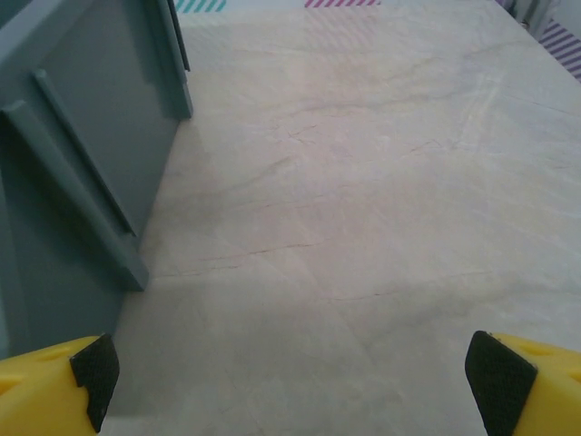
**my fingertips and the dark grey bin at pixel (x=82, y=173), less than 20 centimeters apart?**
Yes

